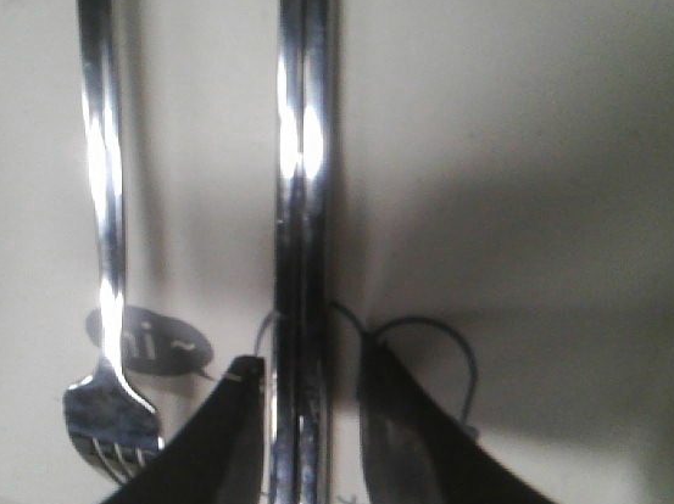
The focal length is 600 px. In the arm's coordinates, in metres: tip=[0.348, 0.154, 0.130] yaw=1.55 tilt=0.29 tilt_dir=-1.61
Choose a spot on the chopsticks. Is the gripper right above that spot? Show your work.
Chopsticks: pixel (302, 250)
Going straight down, the gripper lands at: (333, 366)
Gap right in the image: about -0.007 m
Gap up in the image: about 0.026 m
Image right, in the arm's axes = (cos(yaw), sin(yaw)) = (cos(1.55), sin(1.55)) = (0.021, 1.000)
Image up, in the arm's axes = (-sin(yaw), cos(yaw)) = (-1.000, 0.021)
Move = gap right * image right + gap up * image up = -0.007 * (0.021, 1.000) + 0.026 * (-1.000, 0.021) = (-0.026, -0.006) m
Target = tip + move = (0.348, 0.154) + (-0.026, -0.006) = (0.322, 0.148) m
Length of the move = sqrt((-0.026)^2 + (-0.006)^2) = 0.027 m
Lined up (within 0.02 m)? 0.027 >= 0.02, so no
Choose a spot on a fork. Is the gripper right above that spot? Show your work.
Fork: pixel (105, 273)
Going straight down, the gripper lands at: (333, 366)
Gap right in the image: about -0.049 m
Gap up in the image: about 0.018 m
Image right, in the arm's axes = (cos(yaw), sin(yaw)) = (cos(1.55), sin(1.55)) = (0.021, 1.000)
Image up, in the arm's axes = (-sin(yaw), cos(yaw)) = (-1.000, 0.021)
Move = gap right * image right + gap up * image up = -0.049 * (0.021, 1.000) + 0.018 * (-1.000, 0.021) = (-0.019, -0.049) m
Target = tip + move = (0.348, 0.154) + (-0.019, -0.049) = (0.329, 0.105) m
Length of the move = sqrt((-0.019)^2 + (-0.049)^2) = 0.053 m
Lined up (within 0.02 m)? 0.053 >= 0.02, so no
